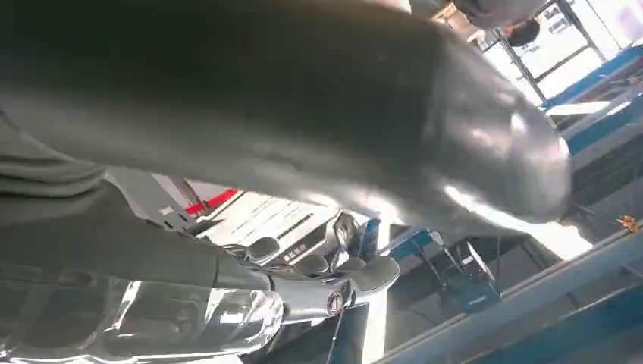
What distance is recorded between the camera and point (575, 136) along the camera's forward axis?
3.45 m

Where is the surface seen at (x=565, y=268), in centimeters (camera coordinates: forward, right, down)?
(201.8, 151.1, 52.1)

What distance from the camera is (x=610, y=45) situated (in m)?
3.72

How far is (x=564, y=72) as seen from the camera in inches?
152.57

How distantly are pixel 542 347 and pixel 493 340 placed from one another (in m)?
0.38

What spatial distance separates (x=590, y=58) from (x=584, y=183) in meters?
1.74

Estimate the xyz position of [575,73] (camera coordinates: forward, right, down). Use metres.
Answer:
(3.856, 3.015, -1.321)

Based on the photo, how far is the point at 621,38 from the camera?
3.67 meters

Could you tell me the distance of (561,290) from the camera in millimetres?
2033

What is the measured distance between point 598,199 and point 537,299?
57.81 inches

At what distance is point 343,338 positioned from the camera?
3.09 meters

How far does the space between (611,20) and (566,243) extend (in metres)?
3.05

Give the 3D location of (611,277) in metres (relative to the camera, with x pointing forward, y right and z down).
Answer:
(1.975, 1.760, 0.570)

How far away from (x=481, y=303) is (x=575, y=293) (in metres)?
0.58

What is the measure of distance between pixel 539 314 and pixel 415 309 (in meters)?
1.31

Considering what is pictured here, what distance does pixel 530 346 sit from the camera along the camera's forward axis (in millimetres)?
1859

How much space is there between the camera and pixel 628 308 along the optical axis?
165.7 centimetres

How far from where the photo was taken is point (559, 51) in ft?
12.58
